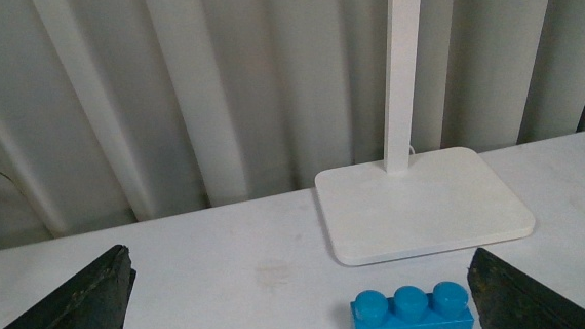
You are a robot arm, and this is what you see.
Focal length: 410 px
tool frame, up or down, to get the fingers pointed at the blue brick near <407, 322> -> down
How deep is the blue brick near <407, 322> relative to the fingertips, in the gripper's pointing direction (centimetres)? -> 15.9
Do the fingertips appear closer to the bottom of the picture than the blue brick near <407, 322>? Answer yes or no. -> no
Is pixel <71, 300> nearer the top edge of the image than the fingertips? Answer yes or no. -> no
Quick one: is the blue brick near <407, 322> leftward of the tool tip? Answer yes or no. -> no
